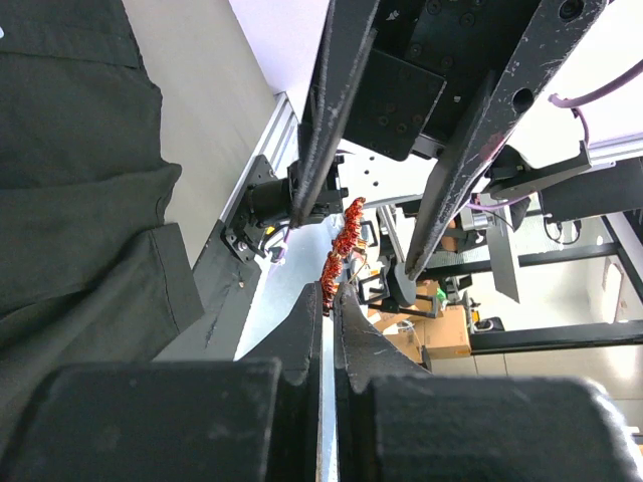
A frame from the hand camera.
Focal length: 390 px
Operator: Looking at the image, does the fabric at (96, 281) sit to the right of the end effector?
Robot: no
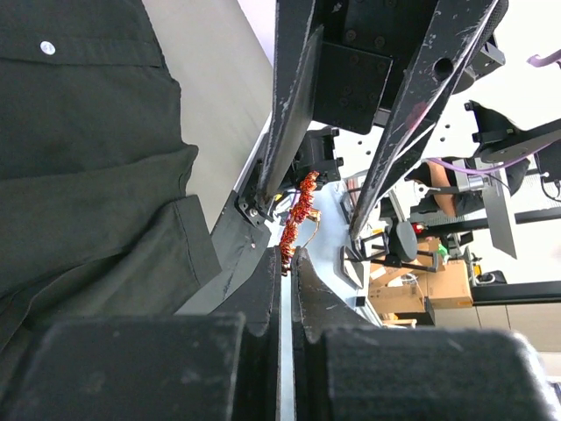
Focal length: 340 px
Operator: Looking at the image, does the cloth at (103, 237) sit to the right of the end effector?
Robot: no
